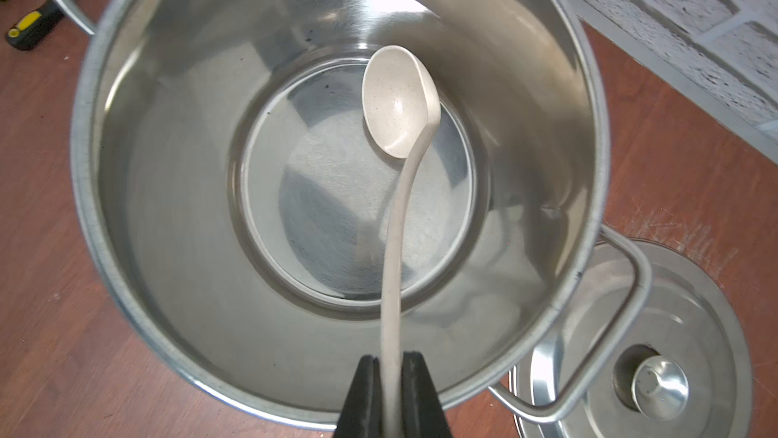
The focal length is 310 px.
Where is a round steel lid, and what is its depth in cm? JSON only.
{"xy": [659, 419], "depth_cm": 29.5}
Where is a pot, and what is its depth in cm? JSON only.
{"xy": [234, 182], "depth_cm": 30.0}
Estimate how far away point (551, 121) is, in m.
0.20
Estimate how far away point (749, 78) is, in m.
0.34
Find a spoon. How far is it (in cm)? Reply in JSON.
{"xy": [399, 94], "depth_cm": 25.4}
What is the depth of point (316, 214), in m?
0.30
